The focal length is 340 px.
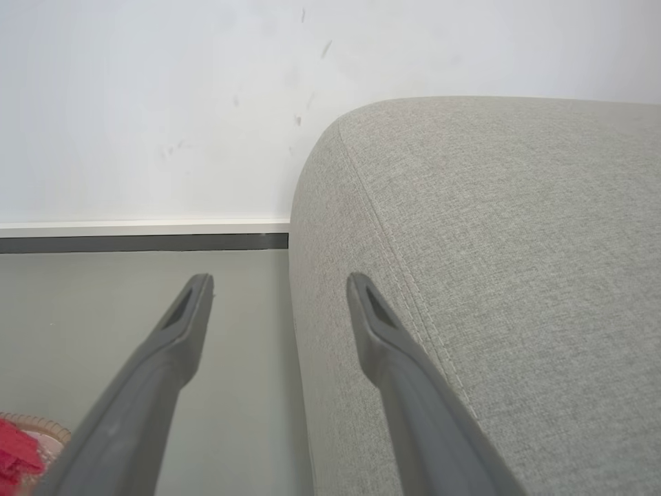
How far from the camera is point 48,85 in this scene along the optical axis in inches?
16.13

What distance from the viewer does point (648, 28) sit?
0.49 meters

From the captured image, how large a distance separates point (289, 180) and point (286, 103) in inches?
4.68

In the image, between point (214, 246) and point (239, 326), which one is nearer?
point (239, 326)

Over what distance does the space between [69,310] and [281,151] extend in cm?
42.8

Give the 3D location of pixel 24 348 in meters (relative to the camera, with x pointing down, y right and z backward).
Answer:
(0.148, -0.453, -0.430)

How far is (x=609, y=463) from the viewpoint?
0.366 ft

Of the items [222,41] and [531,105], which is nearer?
[531,105]

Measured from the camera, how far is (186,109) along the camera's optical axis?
0.46m

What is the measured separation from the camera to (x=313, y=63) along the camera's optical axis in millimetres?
456

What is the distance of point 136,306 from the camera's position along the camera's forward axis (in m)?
0.51

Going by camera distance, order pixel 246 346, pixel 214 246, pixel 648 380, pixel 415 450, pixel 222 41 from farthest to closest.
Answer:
pixel 214 246 > pixel 246 346 > pixel 222 41 > pixel 648 380 > pixel 415 450

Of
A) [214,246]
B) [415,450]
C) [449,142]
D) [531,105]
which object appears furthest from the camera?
[214,246]

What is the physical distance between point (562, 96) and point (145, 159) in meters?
0.64

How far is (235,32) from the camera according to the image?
0.42 metres

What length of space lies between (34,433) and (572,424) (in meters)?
0.38

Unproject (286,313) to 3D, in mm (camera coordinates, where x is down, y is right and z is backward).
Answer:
(108, -71, -544)

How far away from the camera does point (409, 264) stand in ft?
0.64

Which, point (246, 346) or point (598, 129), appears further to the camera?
point (246, 346)

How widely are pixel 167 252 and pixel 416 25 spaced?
530 mm

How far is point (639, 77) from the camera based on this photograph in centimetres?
53.6

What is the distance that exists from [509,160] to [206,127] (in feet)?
1.32

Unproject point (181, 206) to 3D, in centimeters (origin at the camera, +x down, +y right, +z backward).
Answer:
(-7.3, -25.4, -55.6)
